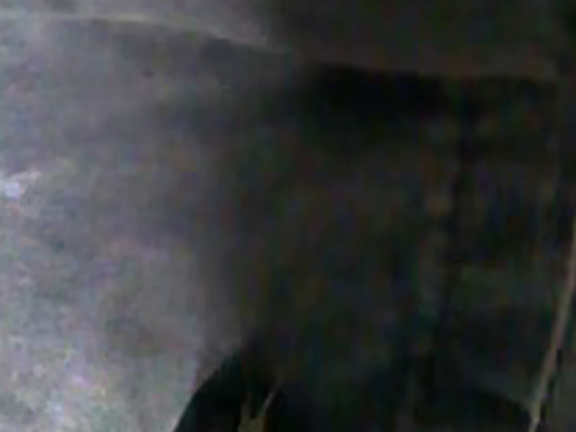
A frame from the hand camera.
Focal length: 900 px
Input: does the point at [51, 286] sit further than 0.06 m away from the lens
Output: Yep.
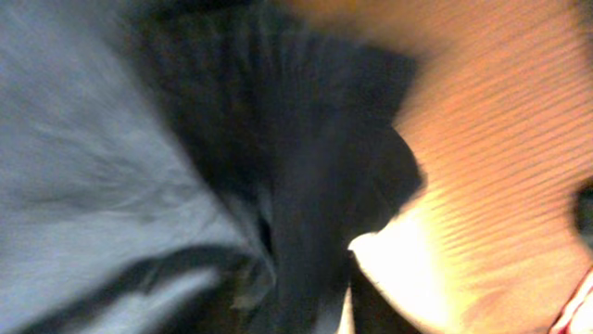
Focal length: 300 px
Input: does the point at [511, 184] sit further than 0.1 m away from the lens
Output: Yep.
